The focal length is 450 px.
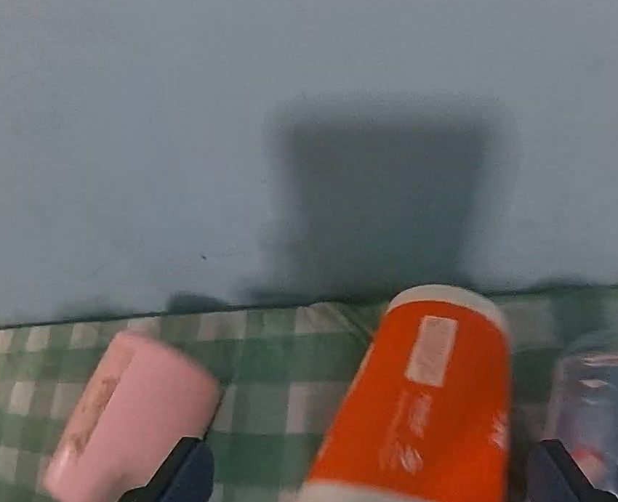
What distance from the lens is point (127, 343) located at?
8.32 inches

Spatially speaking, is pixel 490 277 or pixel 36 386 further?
pixel 36 386

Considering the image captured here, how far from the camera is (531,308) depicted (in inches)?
8.63

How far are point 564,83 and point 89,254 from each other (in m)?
0.277

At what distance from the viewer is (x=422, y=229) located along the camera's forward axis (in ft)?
0.696

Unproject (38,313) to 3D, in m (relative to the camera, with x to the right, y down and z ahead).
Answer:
(-0.256, 0.046, 0.365)

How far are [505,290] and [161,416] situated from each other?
196 millimetres

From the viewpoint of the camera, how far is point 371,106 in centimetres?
16.2

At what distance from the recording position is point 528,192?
17.8 cm

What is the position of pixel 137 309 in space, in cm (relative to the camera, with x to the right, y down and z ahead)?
(-13.2, 4.0, 32.5)

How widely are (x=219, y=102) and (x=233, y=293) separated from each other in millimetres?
144

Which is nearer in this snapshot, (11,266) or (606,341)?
(606,341)

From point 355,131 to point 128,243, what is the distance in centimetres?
15.6

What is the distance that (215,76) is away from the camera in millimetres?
161

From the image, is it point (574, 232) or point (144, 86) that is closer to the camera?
point (144, 86)

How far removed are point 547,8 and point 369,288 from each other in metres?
0.180

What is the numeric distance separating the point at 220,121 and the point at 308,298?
5.24 inches

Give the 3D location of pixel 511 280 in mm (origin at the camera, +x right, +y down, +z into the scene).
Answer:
(110, 14, 229)

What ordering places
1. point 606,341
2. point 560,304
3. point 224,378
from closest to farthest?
point 606,341 → point 560,304 → point 224,378

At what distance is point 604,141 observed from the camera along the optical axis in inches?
5.77

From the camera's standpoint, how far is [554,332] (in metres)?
0.207

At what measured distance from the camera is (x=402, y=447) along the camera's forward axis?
0.131 meters

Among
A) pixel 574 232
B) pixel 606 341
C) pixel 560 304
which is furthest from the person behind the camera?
pixel 560 304
